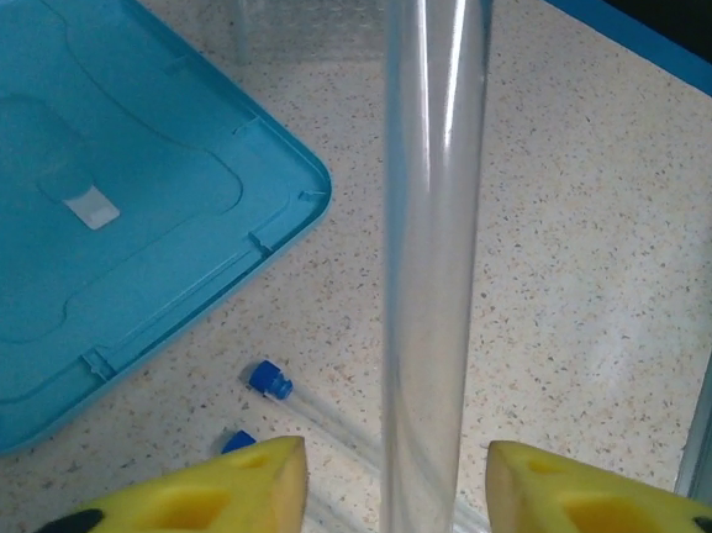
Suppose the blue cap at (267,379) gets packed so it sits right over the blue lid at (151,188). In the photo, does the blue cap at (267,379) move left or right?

Left

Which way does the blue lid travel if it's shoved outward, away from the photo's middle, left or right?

Left

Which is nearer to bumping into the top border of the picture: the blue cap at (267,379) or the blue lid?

The blue lid

